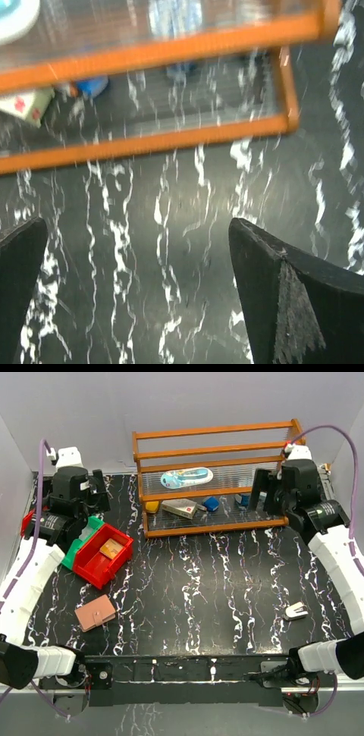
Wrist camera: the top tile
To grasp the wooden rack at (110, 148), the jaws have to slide left.
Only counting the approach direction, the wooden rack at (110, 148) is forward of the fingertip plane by 8.8 inches.
